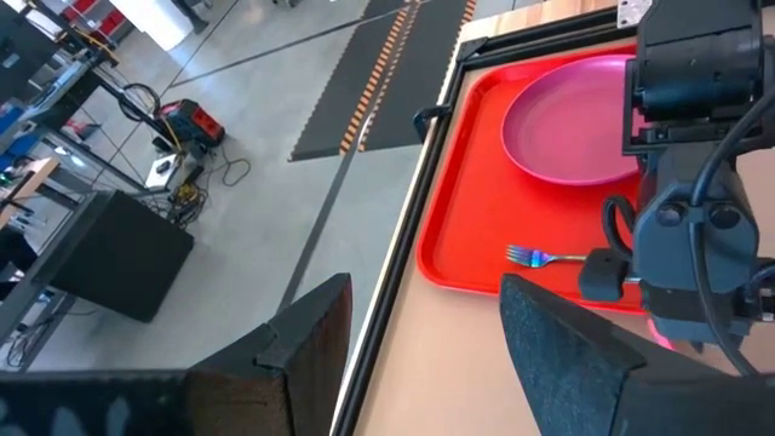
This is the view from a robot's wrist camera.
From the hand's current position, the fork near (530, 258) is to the right.
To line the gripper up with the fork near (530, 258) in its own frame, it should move 17 cm right and 17 cm down.
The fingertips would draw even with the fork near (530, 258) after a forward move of 37 cm.
